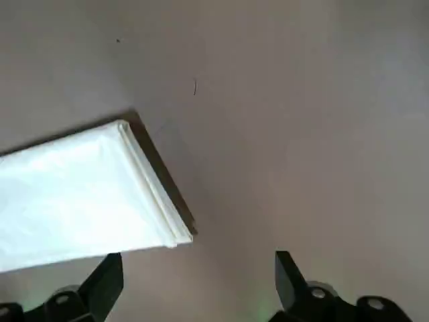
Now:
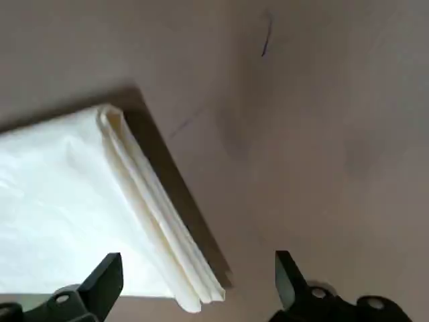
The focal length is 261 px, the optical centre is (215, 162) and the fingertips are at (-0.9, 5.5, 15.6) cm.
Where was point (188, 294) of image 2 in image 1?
[170, 236]
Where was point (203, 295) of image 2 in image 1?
[179, 237]
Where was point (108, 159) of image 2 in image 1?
[124, 152]
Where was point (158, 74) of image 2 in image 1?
[145, 103]
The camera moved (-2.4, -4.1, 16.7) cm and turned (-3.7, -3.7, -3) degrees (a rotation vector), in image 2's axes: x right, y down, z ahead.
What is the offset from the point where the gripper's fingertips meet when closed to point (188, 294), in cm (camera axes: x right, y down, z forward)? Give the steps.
Match in image 1: (170, 236)
Lens distortion: small
Without the rotation = (170, 236) rotated by (3.7, 3.7, 3) degrees = (184, 216)
Shift in y = 216 − 294 = -78 px
Pixels from centre = 216 − 162 = 54 px
Depth = (focal length × move down − pixels from centre × move ahead) / shift = (261 × (-4.1) − 54 × 16.7) / (-78) = (-1070.1 − 901.8) / (-78) = -1971.9 / (-78) = 25.3 cm
Right of the camera = (x − centre x) × depth / focal length = (188 − 215) × 25.3 / 261 = -2.6 cm
Down from the camera = (y − centre y) × depth / focal length = (294 − 162) × 25.3 / 261 = 12.8 cm
From the fingertips = (right, down, depth) − fingertips = (-2.6, 12.8, 25.3) − (-0.9, 5.5, 15.6) = (-1.7, 7.3, 9.7) cm
Between the fingers? no
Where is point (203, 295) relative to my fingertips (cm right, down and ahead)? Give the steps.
Match in image 1: (179, 237)
Lens distortion: small
Without the rotation = (179, 237) rotated by (3.7, 3.7, 3) degrees = (193, 217)
Shift in y = 217 − 295 = -78 px
Pixels from centre = 217 − 162 = 55 px
Depth = (focal length × move down − pixels from centre × move ahead) / shift = (261 × (-4.1) − 55 × 16.7) / (-78) = (-1070.1 − 918.5) / (-78) = -1988.6 / (-78) = 25.5 cm
Right of the camera ≈ -1.2 cm
Down from the camera ≈ 13.2 cm
From the fingertips = (right, down, depth) − fingertips = (-1.2, 13.2, 25.5) − (-0.9, 5.5, 15.6) = (-0.3, 7.7, 9.9) cm
Between the fingers? no
